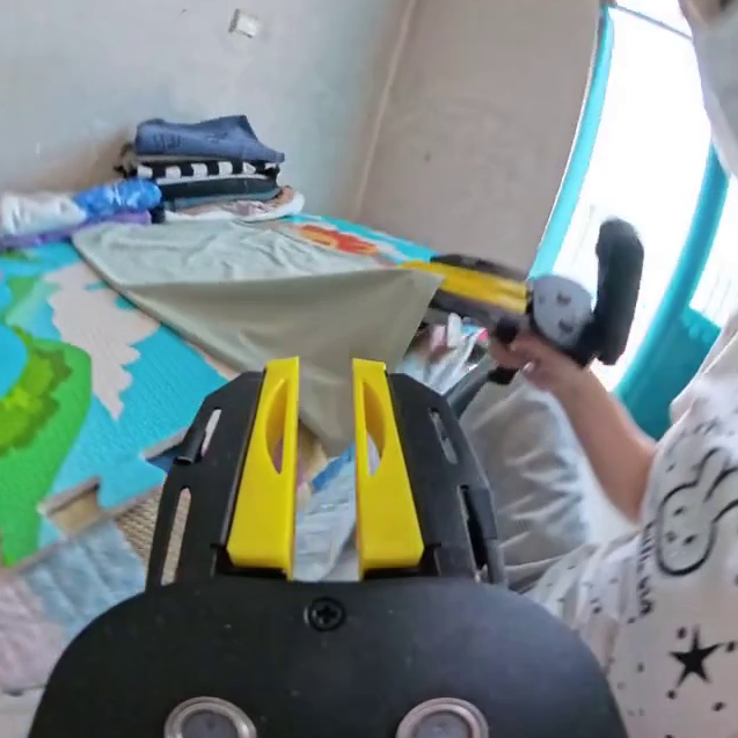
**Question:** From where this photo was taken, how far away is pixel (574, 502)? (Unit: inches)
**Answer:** 20.6 inches or so.

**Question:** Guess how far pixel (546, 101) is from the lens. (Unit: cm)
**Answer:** Depth: 154.8 centimetres.

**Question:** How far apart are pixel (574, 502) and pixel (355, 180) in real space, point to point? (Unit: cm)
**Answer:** About 257.9 centimetres, straight-line.

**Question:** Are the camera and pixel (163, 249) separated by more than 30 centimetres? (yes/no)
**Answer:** yes

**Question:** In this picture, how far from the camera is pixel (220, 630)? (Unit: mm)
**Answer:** Maybe 41 millimetres.

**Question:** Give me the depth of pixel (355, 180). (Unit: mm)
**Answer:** 2349 millimetres.

